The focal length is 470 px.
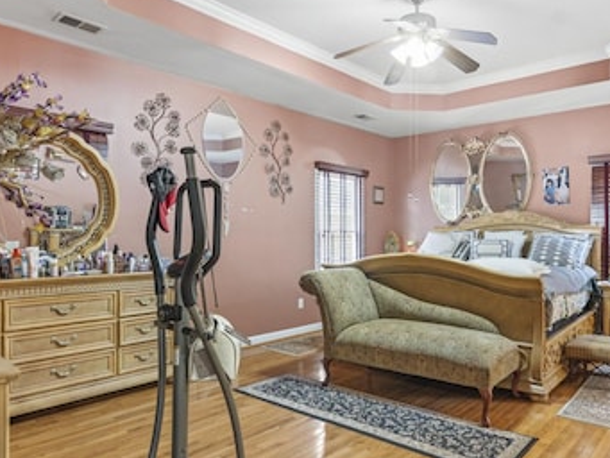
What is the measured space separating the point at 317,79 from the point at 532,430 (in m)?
3.58

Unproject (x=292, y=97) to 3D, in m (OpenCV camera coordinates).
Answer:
(-0.09, -1.40, 5.09)

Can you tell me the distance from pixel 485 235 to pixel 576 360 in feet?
7.53

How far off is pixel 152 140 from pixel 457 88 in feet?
11.3

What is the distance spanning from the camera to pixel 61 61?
12.9 ft

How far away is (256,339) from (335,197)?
2.06 meters

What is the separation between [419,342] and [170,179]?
204 cm

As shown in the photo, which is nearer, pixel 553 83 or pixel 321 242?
pixel 553 83

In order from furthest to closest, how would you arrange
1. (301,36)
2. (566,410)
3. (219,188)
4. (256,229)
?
1. (256,229)
2. (301,36)
3. (566,410)
4. (219,188)

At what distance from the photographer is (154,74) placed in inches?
176

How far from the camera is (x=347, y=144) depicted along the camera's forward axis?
6219 millimetres

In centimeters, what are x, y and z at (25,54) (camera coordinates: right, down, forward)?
(-200, -127, 377)

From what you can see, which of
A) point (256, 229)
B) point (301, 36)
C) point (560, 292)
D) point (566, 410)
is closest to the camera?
point (566, 410)

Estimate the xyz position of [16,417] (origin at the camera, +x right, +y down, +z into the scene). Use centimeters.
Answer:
(-179, 120, 321)

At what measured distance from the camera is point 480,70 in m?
5.00

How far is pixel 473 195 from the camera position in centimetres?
591

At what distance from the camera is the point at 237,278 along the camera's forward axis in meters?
5.01

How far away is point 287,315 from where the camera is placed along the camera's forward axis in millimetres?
5478

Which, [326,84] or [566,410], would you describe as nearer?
[566,410]

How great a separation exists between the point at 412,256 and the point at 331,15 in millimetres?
2063

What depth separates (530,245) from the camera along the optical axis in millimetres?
5087

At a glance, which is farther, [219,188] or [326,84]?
[326,84]

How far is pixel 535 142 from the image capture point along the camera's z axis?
5.46 metres
